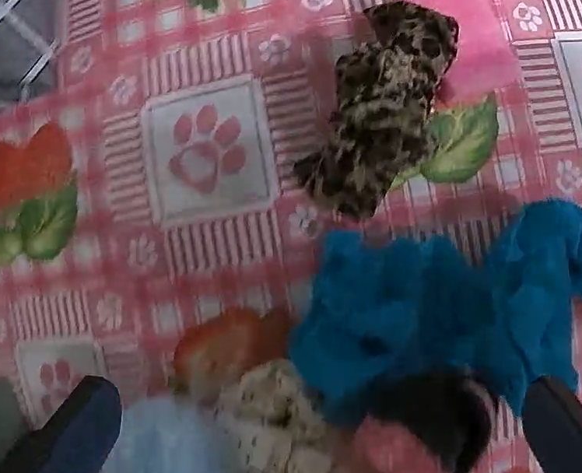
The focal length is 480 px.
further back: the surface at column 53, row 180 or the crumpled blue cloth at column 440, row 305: The surface at column 53, row 180
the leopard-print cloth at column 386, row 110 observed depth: 0.17 m
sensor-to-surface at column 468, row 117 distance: 0.24 m
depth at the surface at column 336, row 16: 0.25 m
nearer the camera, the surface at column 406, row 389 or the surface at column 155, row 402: The surface at column 406, row 389
